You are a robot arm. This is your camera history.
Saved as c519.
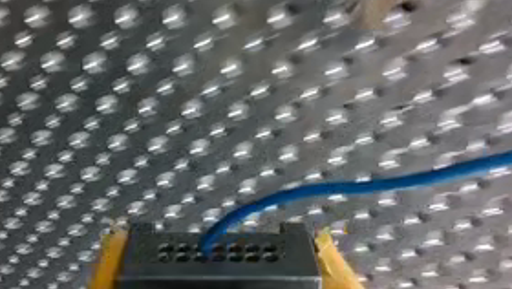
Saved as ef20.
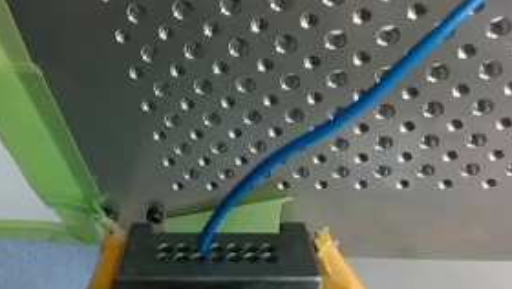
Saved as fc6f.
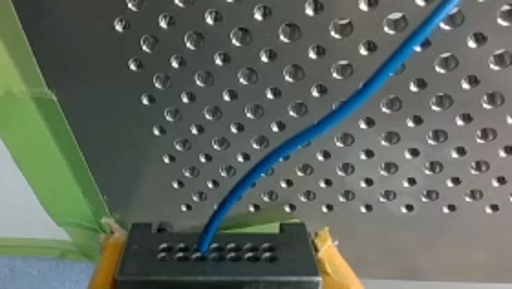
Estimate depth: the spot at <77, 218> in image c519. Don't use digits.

Twenty-eight centimetres.

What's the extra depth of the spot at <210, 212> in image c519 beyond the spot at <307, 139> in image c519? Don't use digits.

Three centimetres.

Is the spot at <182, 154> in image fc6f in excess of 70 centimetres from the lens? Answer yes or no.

No.

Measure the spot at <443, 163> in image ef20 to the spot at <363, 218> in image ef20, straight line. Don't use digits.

Six centimetres.

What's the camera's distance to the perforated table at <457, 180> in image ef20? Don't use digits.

Twenty-nine centimetres.

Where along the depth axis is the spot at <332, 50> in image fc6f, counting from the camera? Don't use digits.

Twenty-three centimetres.

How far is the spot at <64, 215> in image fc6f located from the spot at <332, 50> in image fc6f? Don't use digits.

Twenty centimetres.

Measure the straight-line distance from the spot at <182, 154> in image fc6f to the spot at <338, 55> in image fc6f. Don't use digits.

Ten centimetres.

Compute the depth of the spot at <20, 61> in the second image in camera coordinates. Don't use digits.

Twenty-six centimetres.

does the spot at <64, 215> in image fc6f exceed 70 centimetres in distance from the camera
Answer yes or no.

No.

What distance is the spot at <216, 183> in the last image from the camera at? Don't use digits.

Thirty centimetres.

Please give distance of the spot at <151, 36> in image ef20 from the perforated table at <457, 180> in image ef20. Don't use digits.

Seventeen centimetres.

